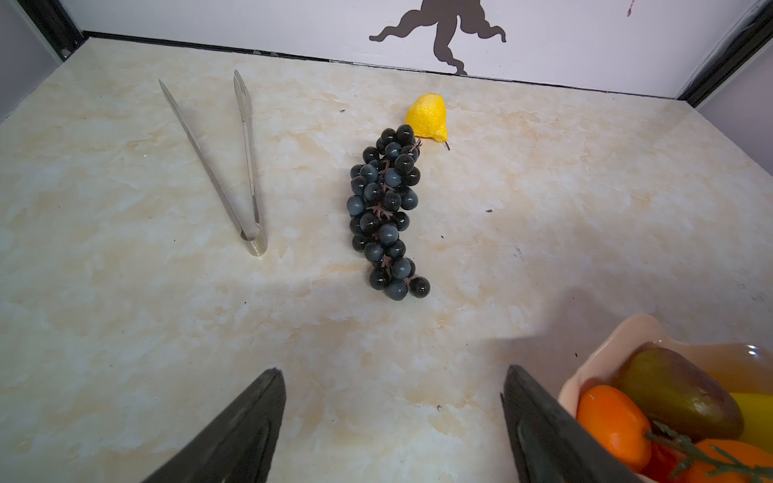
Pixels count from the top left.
the lemon seen at (x=425, y=116)_width	51 millimeters
the brown-green fruit seen at (x=680, y=398) range from camera	166 millimeters
